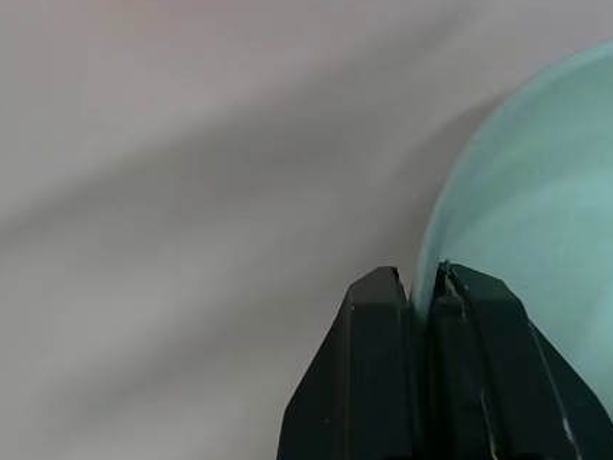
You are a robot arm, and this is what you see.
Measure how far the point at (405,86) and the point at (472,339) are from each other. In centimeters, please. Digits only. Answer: 11.4
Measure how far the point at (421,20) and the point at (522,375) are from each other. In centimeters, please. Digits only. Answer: 14.0
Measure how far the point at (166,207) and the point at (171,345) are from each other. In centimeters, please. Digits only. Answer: 3.4
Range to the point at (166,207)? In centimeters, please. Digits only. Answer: 14.8
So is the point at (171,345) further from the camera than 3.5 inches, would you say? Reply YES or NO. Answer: YES
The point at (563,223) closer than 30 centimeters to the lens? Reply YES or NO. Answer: YES
